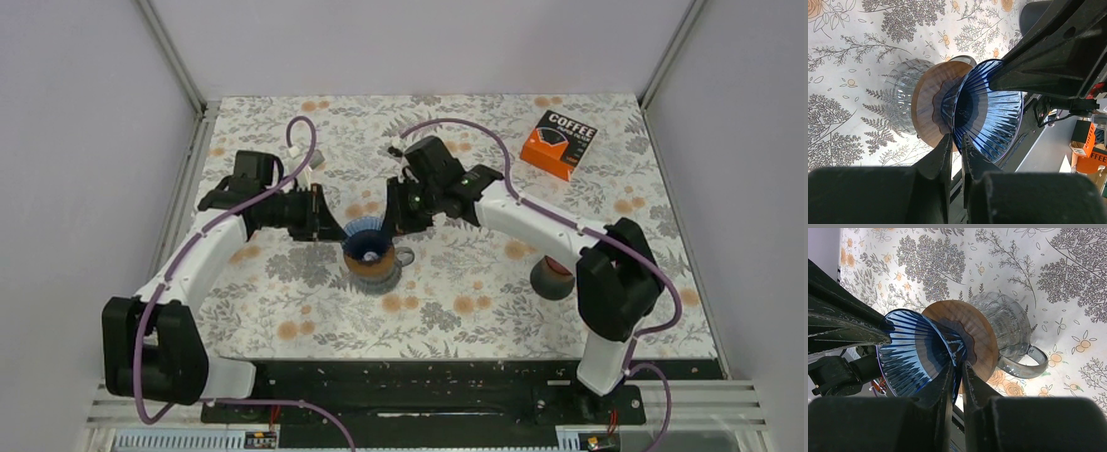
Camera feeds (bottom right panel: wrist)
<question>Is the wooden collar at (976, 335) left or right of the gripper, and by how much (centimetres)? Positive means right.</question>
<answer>1.7</answer>
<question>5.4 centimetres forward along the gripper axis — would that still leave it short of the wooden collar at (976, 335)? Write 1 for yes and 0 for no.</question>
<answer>0</answer>
